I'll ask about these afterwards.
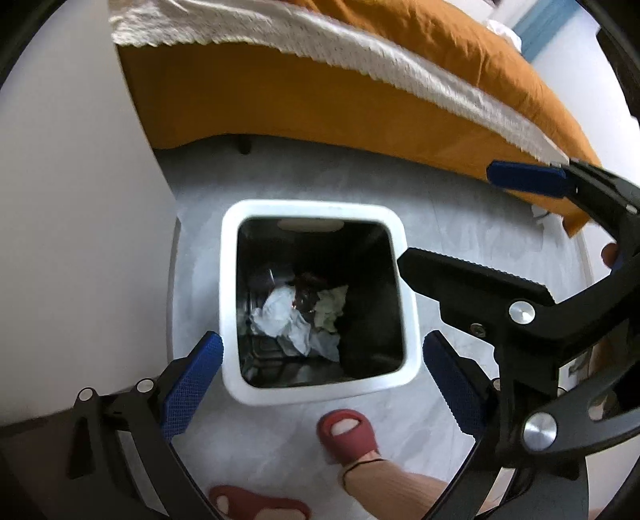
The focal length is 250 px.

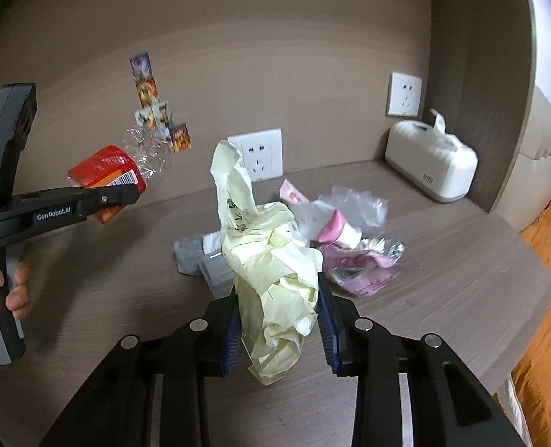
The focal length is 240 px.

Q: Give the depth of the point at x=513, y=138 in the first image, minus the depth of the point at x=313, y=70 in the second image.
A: 8.0cm
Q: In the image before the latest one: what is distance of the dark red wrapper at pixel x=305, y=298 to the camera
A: 47.3cm
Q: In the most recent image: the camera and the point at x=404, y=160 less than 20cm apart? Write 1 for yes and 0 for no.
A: 0
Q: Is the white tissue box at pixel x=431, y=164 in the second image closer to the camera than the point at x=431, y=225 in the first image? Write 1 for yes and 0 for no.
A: 1
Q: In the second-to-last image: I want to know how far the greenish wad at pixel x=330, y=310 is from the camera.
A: 46.0cm
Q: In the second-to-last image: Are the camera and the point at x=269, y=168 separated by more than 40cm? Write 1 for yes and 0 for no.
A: 1
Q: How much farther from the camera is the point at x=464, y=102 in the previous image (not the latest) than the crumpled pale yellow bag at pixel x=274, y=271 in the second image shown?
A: 22.7cm
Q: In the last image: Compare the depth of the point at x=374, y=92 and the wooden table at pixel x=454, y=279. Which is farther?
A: The point at x=374, y=92
